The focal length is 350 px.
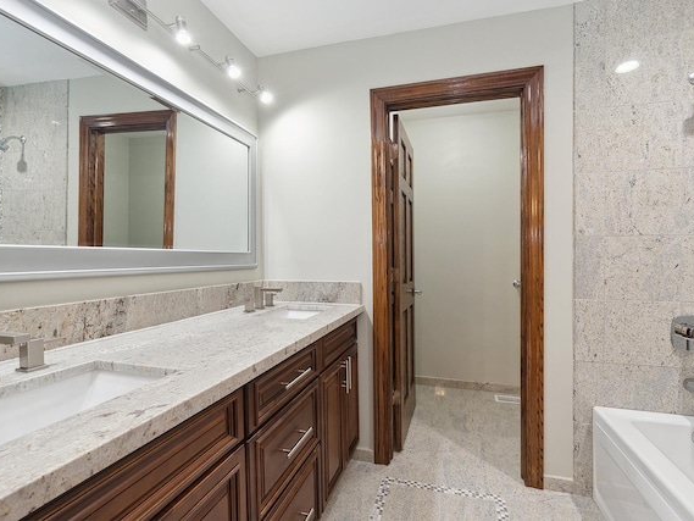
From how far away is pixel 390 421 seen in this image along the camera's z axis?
6.63 ft

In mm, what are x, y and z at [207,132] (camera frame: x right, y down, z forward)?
(-709, -655, 1789)

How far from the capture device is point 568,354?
1.71m

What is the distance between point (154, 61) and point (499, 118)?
2.58 meters

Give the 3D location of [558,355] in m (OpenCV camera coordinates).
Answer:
(1.07, 0.48, 1.73)

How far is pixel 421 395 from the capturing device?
2956 millimetres

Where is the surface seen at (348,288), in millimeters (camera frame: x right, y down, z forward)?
(9, 165, 2032)

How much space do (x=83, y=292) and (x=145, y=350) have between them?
0.34 metres

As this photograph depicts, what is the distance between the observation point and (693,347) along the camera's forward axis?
1.49 m

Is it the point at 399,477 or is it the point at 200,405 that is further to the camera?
the point at 399,477

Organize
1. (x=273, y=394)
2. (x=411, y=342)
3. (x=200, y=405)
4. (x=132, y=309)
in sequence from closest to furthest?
(x=200, y=405) → (x=273, y=394) → (x=132, y=309) → (x=411, y=342)

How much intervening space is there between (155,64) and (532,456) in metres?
2.56

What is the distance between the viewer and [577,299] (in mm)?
1695

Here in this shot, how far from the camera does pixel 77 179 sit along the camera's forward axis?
1175 mm

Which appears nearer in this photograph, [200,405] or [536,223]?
[200,405]

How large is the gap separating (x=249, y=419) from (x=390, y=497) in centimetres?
115

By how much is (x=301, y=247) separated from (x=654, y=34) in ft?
6.73

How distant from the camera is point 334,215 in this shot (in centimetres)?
207

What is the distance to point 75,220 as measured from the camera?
3.84ft

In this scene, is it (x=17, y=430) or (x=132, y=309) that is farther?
(x=132, y=309)

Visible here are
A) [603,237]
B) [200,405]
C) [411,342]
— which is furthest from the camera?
[411,342]

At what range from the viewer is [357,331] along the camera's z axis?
2034 mm

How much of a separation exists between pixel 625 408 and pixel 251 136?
2.48m
